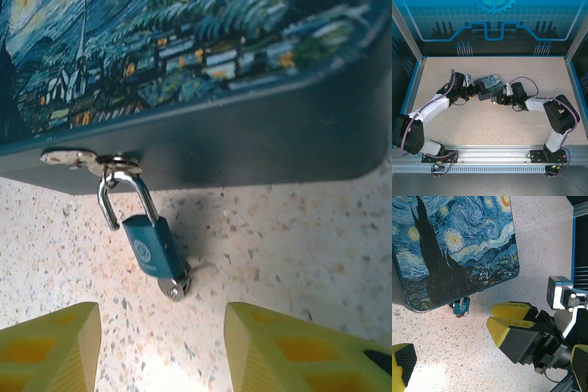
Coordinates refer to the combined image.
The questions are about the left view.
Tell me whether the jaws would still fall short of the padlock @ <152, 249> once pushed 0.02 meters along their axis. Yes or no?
Yes
